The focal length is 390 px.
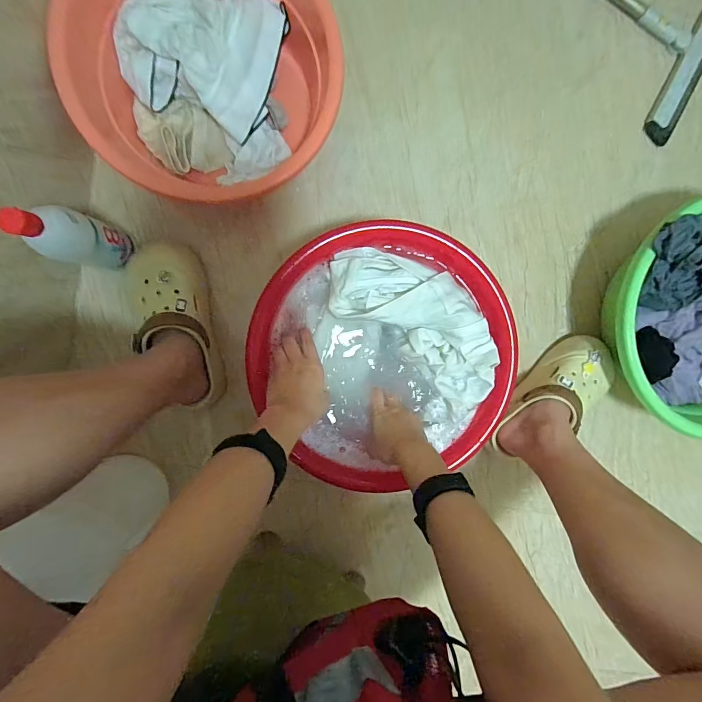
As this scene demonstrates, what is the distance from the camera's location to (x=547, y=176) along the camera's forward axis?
629 millimetres

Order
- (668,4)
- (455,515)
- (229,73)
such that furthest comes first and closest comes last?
(668,4) → (229,73) → (455,515)

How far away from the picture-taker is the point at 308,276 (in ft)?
1.77

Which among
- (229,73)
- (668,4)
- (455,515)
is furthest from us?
(668,4)

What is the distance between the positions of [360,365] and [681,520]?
0.69 m

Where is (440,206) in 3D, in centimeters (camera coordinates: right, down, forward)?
(14.9, -23.9, 63.2)

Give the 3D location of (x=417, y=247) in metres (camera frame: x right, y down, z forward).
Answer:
(0.096, -0.147, 0.543)

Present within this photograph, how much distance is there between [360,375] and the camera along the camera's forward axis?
56.1cm

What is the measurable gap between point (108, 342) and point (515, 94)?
772 millimetres

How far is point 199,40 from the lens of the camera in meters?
0.48

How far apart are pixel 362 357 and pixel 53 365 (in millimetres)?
448

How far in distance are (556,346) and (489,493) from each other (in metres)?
0.28

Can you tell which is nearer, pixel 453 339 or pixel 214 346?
pixel 453 339

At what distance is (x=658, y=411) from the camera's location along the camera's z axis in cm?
54.9

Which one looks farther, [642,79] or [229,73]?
[642,79]

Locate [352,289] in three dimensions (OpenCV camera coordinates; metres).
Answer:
(0.003, -0.082, 0.516)

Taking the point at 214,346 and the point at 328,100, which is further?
the point at 214,346

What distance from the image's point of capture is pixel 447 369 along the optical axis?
20.97 inches

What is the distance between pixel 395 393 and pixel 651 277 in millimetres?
398

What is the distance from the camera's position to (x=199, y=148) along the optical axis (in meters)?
0.57

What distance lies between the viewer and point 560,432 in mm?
548

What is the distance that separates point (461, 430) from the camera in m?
0.57

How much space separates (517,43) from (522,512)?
0.79 meters
